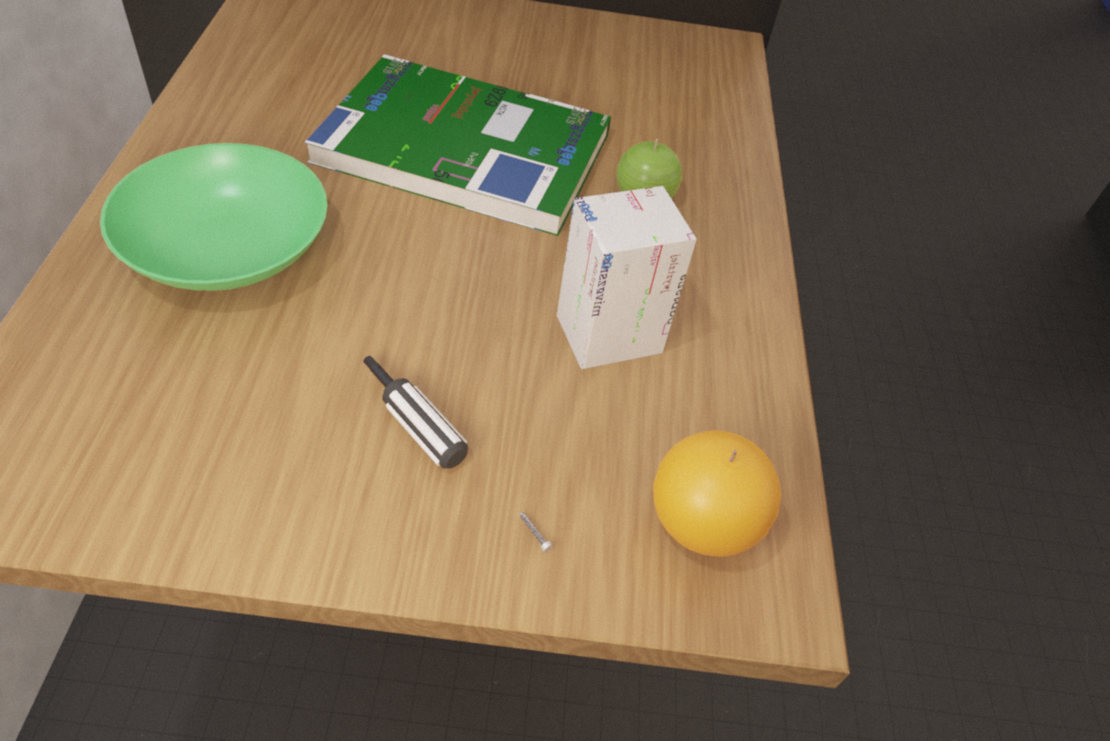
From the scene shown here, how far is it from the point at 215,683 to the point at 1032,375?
1.559 metres

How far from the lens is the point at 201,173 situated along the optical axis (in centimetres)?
74.3

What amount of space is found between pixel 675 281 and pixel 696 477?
0.532 feet

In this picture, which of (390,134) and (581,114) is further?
(581,114)

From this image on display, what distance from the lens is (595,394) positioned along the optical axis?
661 mm

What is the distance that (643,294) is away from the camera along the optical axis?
629 mm

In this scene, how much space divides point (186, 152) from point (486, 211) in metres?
0.260

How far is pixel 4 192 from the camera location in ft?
3.050

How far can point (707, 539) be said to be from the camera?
538 mm

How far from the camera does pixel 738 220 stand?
814mm

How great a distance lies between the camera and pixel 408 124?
82.0 cm

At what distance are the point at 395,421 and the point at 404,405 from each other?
0.025 metres

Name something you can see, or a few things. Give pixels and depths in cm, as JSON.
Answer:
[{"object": "bolt", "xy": [537, 534], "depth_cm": 57.2}, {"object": "box", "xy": [623, 274], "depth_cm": 60.4}]

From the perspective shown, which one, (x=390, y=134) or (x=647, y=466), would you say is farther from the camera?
(x=390, y=134)

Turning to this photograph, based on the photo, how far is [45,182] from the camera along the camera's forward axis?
1001 millimetres

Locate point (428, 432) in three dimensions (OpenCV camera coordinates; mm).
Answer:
(-87, 43, 594)

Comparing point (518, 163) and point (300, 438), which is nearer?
point (300, 438)

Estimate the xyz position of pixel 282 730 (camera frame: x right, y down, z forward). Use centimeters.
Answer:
(-36.1, 47.5, 113.4)
